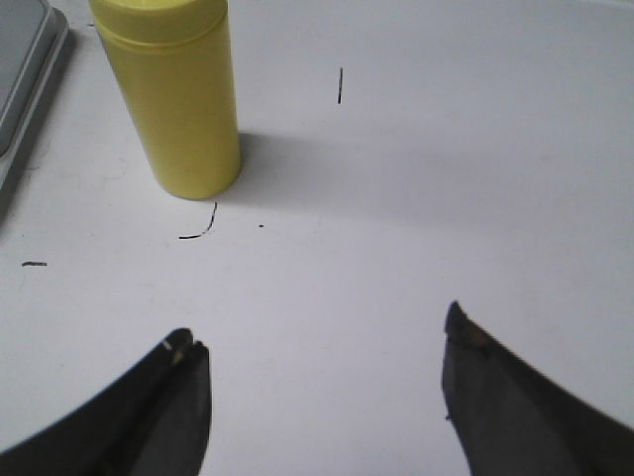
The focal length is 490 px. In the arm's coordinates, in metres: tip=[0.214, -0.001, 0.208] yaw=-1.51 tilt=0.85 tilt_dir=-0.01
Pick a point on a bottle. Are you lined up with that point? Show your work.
Bottle: pixel (168, 49)
Where the gripper would land, going straight down: (303, 435)
Offset right in the image ≈ -0.064 m
Offset up in the image ≈ 0.149 m
Image right, in the arm's axes = (cos(yaw), sin(yaw)) = (cos(-1.51), sin(-1.51)) = (0.061, -0.998)
Image up, in the arm's axes = (-sin(yaw), cos(yaw)) = (0.998, 0.061)
Move = offset right × image right + offset up × image up = -0.064 × (0.061, -0.998) + 0.149 × (0.998, 0.061) = (0.145, 0.073) m
Target = tip + move = (0.214, -0.001) + (0.145, 0.073) = (0.359, 0.072) m
Distance to move = √(0.145² + 0.073²) = 0.162 m
Lined up (within 0.02 m)? 0.162 ≥ 0.02, so no
